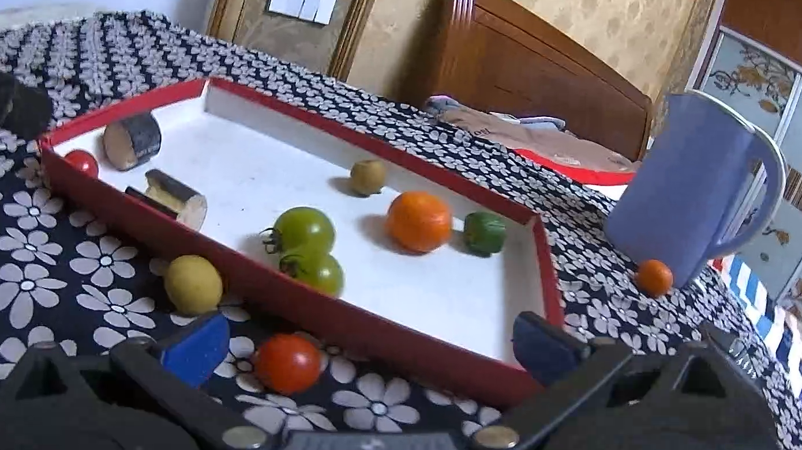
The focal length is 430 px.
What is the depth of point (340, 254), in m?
0.26
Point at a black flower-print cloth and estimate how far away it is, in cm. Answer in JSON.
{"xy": [26, 271], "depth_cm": 14.7}
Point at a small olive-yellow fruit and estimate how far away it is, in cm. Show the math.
Location: (368, 177)
Opposite edges: (348, 178), (385, 178)
Size in pixels = 385 − 348 = 37 px
True size ≈ 2.8 cm
Distance = focal length × true size / size in pixels = 430 × 2.8 / 37 = 32.5 cm
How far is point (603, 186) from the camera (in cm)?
139.8
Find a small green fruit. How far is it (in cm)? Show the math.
Location: (485, 233)
Opposite edges: (481, 257), (487, 212)
Size in pixels = √((487 − 481)² + (257 − 212)²) = 45 px
True size ≈ 3.4 cm
Distance = focal length × true size / size in pixels = 430 × 3.4 / 45 = 32.5 cm
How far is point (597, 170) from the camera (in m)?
1.39
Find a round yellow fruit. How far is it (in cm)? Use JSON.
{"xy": [192, 284], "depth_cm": 17.6}
